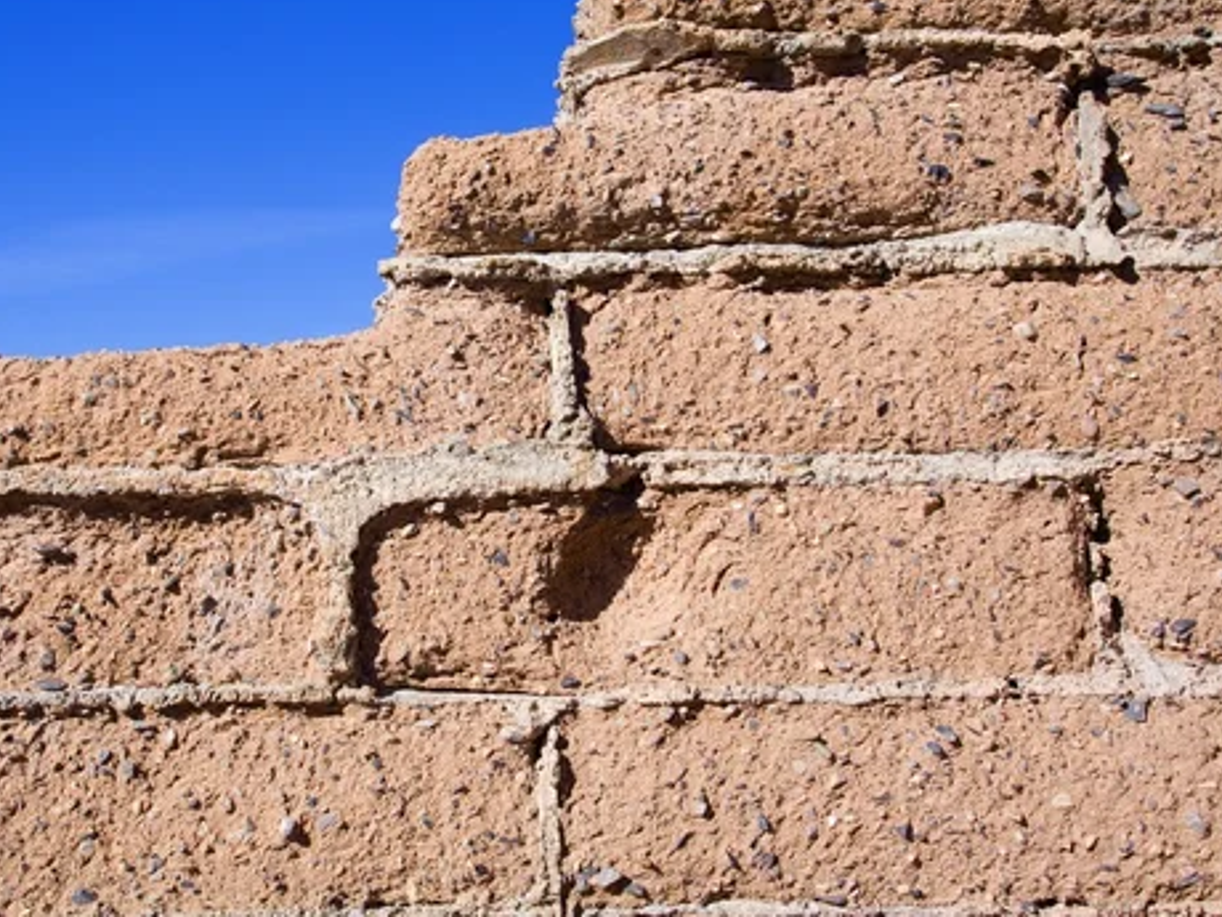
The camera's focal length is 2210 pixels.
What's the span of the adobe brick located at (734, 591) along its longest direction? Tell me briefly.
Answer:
Probably 0.355 metres.
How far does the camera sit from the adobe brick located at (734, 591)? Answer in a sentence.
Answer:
It's about 1.101 metres away.
